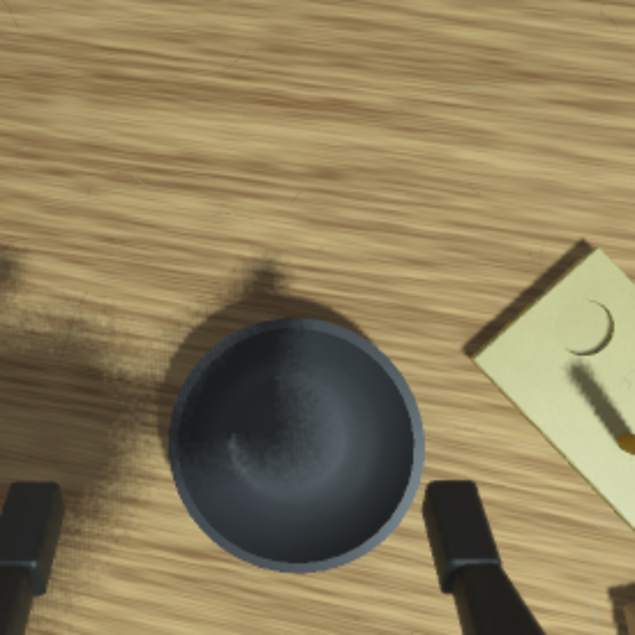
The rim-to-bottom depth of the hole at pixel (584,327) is 0.3cm.
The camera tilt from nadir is 4 degrees.
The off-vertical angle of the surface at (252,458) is 89 degrees.
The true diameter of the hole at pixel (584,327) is 1.6cm.
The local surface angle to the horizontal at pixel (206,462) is 50 degrees.
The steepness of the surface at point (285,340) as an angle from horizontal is 56 degrees.
